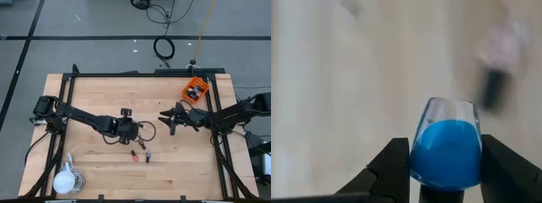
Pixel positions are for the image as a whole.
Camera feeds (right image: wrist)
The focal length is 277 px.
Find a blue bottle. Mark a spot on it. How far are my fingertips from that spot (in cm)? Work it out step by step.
Where the fingertips would meet: at (446, 144), depth ≈ 11.0 cm
Blue bottle: at (445, 149), depth ≈ 9.0 cm
Forward = object depth - fingertip depth = 9.0 - 11.0 = -2.0 cm
Right of the fingertips ≈ -0.2 cm
Down from the fingertips ≈ -0.2 cm
Distance = sqrt(forward^2 + right^2 + down^2) = sqrt((-2.0)^2 + (-0.2)^2 + (-0.2)^2) = 2.0 cm
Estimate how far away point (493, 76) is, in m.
0.179
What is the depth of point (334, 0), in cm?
29.8
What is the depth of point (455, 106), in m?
0.098
